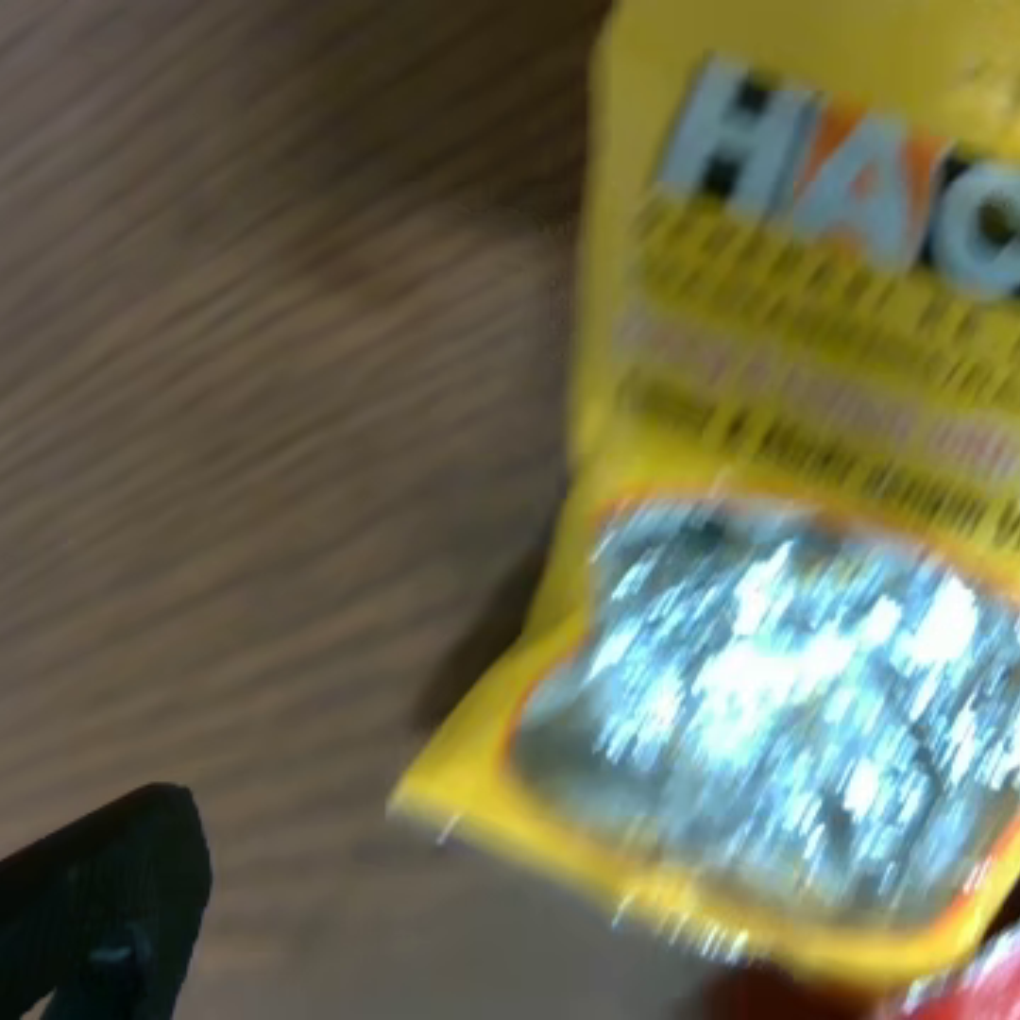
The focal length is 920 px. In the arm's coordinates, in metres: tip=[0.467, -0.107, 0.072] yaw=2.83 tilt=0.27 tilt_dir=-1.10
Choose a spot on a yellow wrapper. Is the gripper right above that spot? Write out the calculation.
Yellow wrapper: at (1004, 239)
Spot straight below the gripper: (672, 651)
Error right in the image ≈ 0.041 m
Error up in the image ≈ 0.062 m
Image right, in the arm's axes = (cos(yaw), sin(yaw)) = (cos(2.83), sin(2.83)) = (-0.952, 0.307)
Image up, in the arm's axes = (-sin(yaw), cos(yaw)) = (-0.307, -0.952)
Move = error right * image right + error up * image up = 0.041 * (-0.952, 0.307) + 0.062 * (-0.307, -0.952) = (-0.058, -0.046) m
Target = tip + move = (0.467, -0.107) + (-0.058, -0.046) = (0.409, -0.153) m
Distance to move = sqrt((-0.058)^2 + (-0.046)^2) = 0.074 m
Lined up (within 0.02 m)? 0.074 >= 0.02, so no
